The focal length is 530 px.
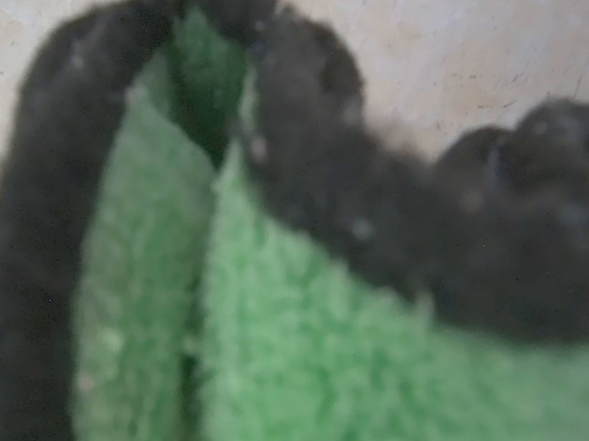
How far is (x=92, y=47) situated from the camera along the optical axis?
64mm

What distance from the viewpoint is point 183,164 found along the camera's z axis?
6.4 centimetres

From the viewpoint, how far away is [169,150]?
63mm

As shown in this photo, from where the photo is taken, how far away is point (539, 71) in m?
0.237

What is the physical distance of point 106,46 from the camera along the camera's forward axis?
0.209ft

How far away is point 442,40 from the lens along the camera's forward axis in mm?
244

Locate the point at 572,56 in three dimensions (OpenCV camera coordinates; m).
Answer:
(0.115, -0.063, 0.235)

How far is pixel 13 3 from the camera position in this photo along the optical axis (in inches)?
11.08

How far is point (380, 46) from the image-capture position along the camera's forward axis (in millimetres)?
248

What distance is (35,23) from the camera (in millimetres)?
279
